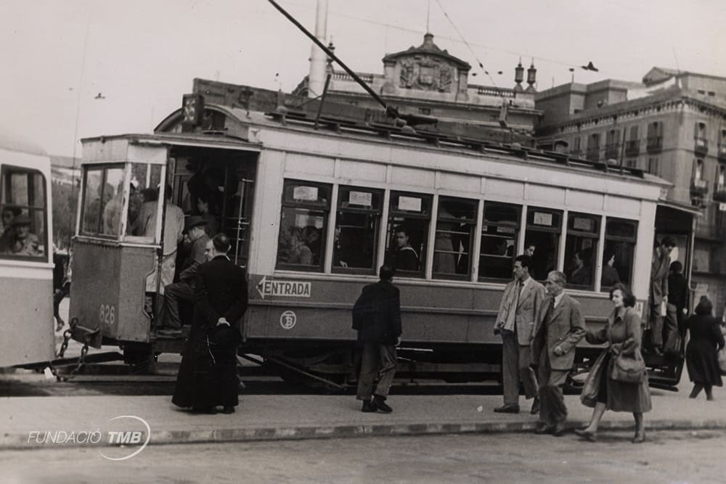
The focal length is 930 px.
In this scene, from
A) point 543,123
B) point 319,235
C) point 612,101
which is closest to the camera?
point 319,235

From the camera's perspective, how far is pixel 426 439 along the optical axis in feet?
31.2

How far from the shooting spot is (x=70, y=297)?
10.9 metres

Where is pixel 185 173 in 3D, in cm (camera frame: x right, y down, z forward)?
(-233, -90, 1228)

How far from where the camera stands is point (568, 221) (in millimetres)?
13438

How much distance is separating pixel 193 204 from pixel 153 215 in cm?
172

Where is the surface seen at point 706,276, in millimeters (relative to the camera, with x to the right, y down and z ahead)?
(6639, 660, 18094)

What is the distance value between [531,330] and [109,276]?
487 centimetres

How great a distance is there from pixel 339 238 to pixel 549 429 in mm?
3369

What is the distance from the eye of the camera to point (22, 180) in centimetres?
897

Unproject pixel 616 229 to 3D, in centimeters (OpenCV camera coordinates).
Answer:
(381, -19, 1403)

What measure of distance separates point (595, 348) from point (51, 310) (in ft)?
26.9

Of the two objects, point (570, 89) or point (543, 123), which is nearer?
point (570, 89)

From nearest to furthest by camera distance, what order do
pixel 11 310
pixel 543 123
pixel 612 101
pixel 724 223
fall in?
pixel 11 310 → pixel 724 223 → pixel 612 101 → pixel 543 123

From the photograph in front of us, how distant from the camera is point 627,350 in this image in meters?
9.98

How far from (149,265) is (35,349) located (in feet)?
5.51

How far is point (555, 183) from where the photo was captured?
13.3 meters

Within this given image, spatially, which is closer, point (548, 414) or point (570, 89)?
point (548, 414)

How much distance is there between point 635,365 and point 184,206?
600 centimetres

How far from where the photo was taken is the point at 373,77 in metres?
33.9

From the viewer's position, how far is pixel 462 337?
488 inches

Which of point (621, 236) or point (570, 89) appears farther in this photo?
point (570, 89)

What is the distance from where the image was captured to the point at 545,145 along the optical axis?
53.5 feet
